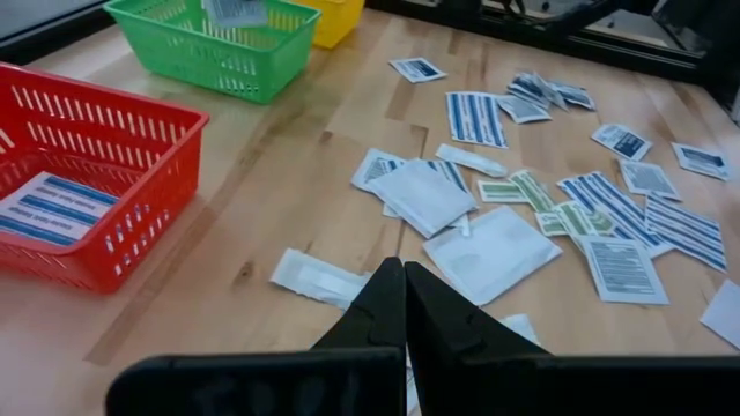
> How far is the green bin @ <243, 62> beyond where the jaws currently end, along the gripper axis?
~0.234 metres.
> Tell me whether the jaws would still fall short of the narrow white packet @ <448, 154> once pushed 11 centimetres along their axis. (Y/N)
Y.
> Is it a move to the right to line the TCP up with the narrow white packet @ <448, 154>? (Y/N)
Y.
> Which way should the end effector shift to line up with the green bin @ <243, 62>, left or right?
Left.
